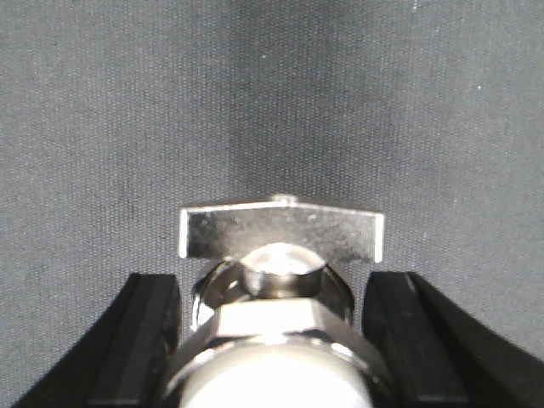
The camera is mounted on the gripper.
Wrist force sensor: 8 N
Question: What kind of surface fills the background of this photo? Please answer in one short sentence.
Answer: The background is a dark grey surface with a fine woven texture.

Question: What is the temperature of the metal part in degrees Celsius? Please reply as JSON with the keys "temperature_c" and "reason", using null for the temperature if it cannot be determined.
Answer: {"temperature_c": null, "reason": "The temperature cannot be determined from a photo."}

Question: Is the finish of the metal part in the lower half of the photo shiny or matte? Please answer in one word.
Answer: Shiny

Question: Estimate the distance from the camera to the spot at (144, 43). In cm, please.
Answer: 20.3

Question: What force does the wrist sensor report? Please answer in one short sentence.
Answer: The wrist sensor reports a force of 8 N.

